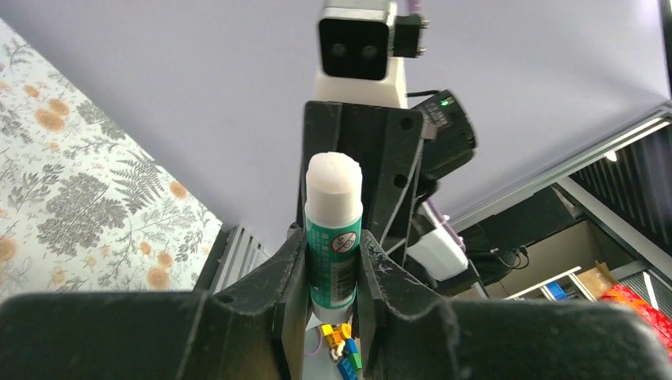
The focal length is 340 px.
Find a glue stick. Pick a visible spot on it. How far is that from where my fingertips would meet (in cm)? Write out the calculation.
Where the fingertips would meet: at (332, 236), depth ≈ 14.9 cm
Glue stick: at (332, 211), depth ≈ 10.6 cm
Forward = object depth − fingertip depth = 10.6 − 14.9 = -4.3 cm
Right of the fingertips ≈ 0.1 cm
Down from the fingertips ≈ -1.3 cm
Straight-line distance = √(forward² + right² + down²) = √((-4.3)² + 0.1² + (-1.3)²) = 4.5 cm
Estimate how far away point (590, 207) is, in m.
4.166
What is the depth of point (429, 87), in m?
0.666
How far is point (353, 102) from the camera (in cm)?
22.0
